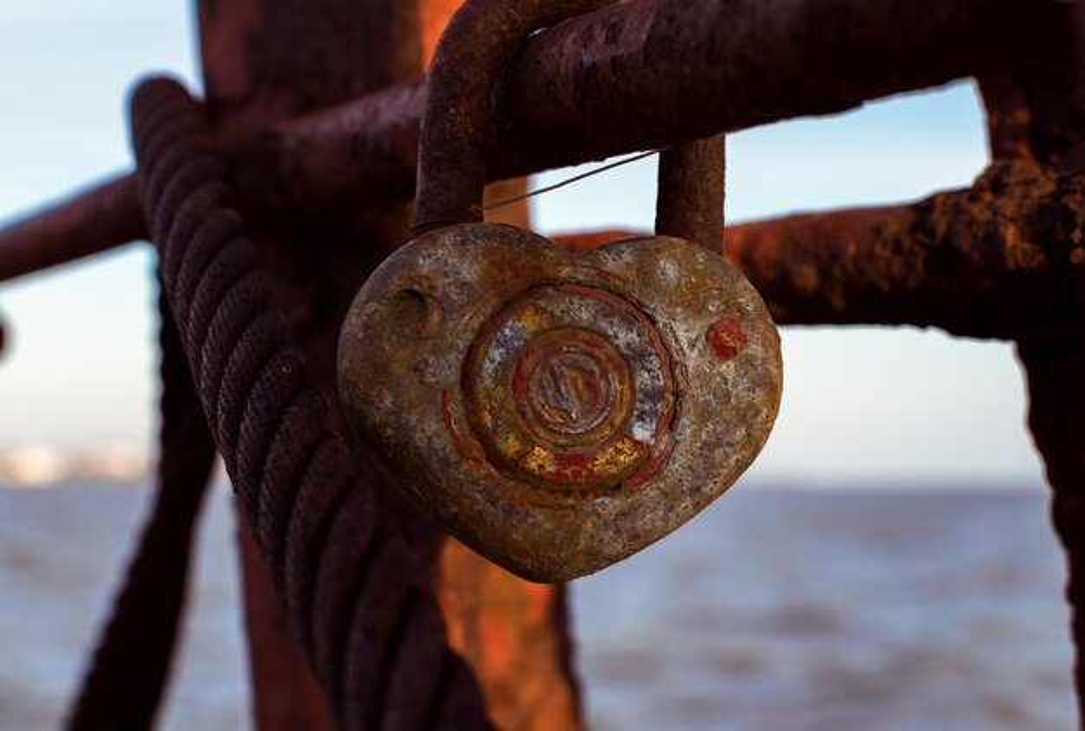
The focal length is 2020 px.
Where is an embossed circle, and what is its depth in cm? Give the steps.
Pixel: (571, 392)
Edges: (494, 317), (654, 472)
Span in pixels = sqrt((654 - 494)**2 + (472 - 317)**2) = 223 px
True span ~ 3.1 cm
Depth = focal length * true span / span in pixels = 2020 * 3.1 / 223 = 28.1 cm
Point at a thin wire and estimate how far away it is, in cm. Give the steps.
Pixel: (571, 181)
Edges: (484, 210), (661, 149)
Span in pixels = sqrt((661 - 484)**2 + (210 - 149)**2) = 187 px
True span ~ 2.8 cm
Depth = focal length * true span / span in pixels = 2020 * 2.8 / 187 = 30.2 cm
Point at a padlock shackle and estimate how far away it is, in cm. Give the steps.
Pixel: (692, 193)
Edges: (690, 239), (694, 141)
Span in pixels = sqrt((694 - 690)**2 + (239 - 141)**2) = 98 px
True span ~ 1.5 cm
Depth = focal length * true span / span in pixels = 2020 * 1.5 / 98 = 30.9 cm
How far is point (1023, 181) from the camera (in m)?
0.357
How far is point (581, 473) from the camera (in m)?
0.279
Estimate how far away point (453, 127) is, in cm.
29.9
